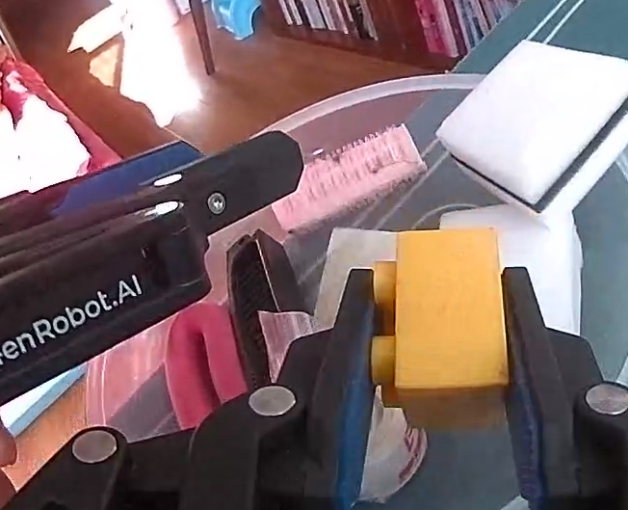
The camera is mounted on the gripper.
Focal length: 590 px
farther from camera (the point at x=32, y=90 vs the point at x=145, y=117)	The point at x=145, y=117.
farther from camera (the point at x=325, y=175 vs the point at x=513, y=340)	The point at x=325, y=175.
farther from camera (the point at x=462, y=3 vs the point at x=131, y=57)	The point at x=131, y=57.
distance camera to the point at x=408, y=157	0.25 m.
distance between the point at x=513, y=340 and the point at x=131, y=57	2.96 m.
